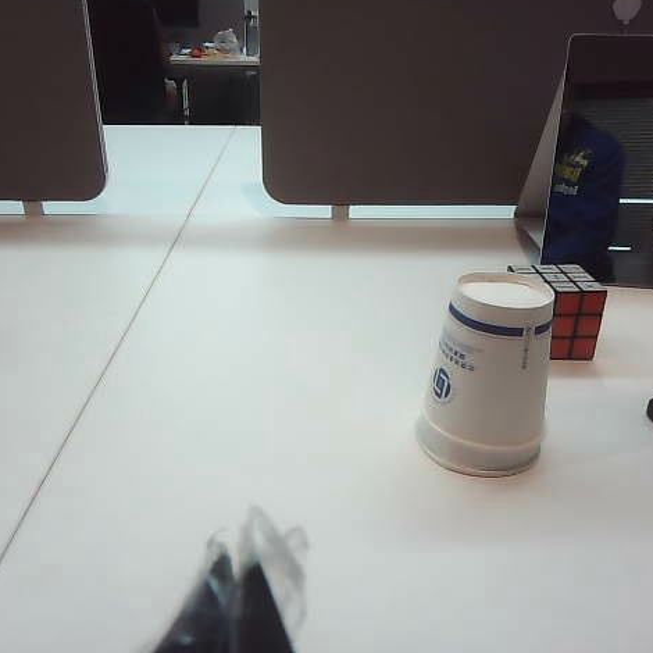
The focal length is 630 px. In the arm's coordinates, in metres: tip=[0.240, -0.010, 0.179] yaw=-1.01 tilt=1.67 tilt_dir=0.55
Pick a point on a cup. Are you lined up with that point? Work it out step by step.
Cup: at (485, 373)
Going straight down, the gripper lands: below the picture
Gap right in the picture ≈ 0.108 m
Gap up in the picture ≈ 0.231 m
Picture right, in the arm's axes = (cos(yaw), sin(yaw)) = (cos(-1.01), sin(-1.01)) = (0.532, -0.847)
Picture up, in the arm's axes = (-sin(yaw), cos(yaw)) = (0.847, 0.532)
Move = gap right · picture right + gap up · picture up = 0.108 · (0.532, -0.847) + 0.231 · (0.847, 0.532) = (0.253, 0.031) m
New position = tip + move = (0.240, -0.010) + (0.253, 0.031) = (0.493, 0.021) m
Distance to move = √(0.253² + 0.031²) = 0.255 m
Lined up (within 0.02 m)? 0.255 ≥ 0.02, so no
